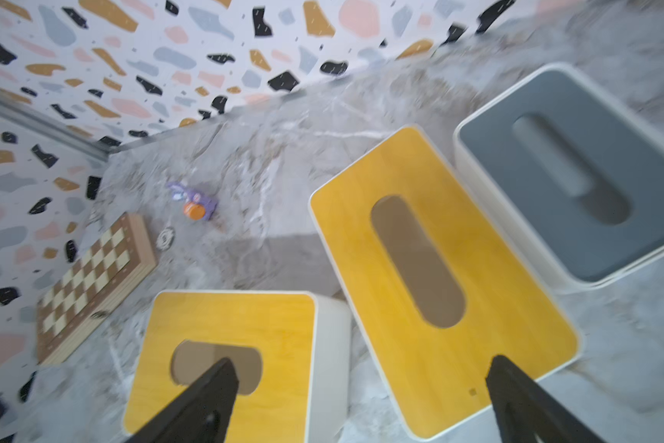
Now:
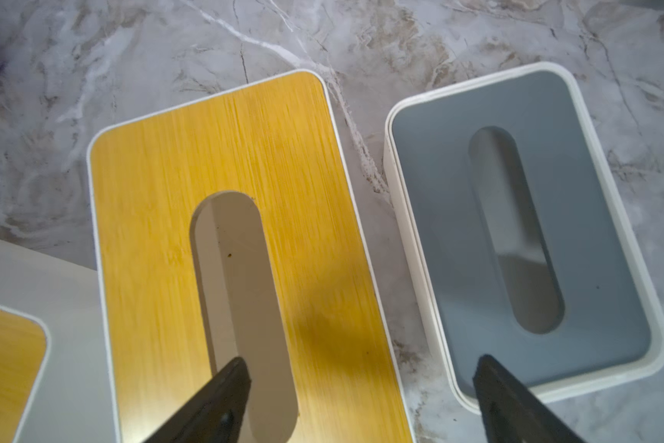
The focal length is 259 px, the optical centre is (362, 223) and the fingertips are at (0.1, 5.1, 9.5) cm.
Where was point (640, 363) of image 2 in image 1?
out of view
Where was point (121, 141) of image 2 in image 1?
[323, 194]
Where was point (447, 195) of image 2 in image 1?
[512, 161]
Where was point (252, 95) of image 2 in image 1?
[381, 148]
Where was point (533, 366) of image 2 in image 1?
[624, 246]
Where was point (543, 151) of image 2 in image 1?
[570, 114]
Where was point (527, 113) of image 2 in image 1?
[546, 97]
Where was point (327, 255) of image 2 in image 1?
[449, 207]
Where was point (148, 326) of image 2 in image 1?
[365, 277]
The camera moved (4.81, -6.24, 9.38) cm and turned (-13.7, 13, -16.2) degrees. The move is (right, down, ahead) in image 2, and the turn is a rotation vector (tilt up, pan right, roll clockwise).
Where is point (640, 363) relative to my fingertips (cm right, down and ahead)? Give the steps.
In image 1: out of view, so can't triangulate
Depth ≈ 13.9 cm
Right of the camera ≈ 15.0 cm
Down from the camera ≈ 7.1 cm
From the fingertips = (right, down, depth) - fingertips = (15.0, 7.1, 13.9) - (0.1, 5.1, 9.5) = (14.9, 2.0, 4.4) cm
Would the fingertips close on that exact spot? no
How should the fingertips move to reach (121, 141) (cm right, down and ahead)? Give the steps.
In image 1: (323, 194)
Lens distortion: small
With the camera's turn undone = (323, 194) rotated by (13.7, -13, 16.2) degrees = (276, 105)
Parallax in x = 276 - 121 = 155 px
Pixels from centre = 276 - 362 = -86 px
Depth = (focal length × move right - pixels from centre × move ahead) / parallax = (259 × 4.81 - (-86) × 9.38) / 155 = (1245.79 - (-806.68)) / 155 = 2052.47 / 155 = 13.2 cm
Right of the camera ≈ -12.3 cm
Down from the camera ≈ -3.9 cm
From the fingertips = (right, down, depth) - fingertips = (-12.3, -3.9, 13.2) - (0.1, 5.1, 9.5) = (-12.4, -9.0, 3.7) cm
Would the fingertips close on that exact spot? no
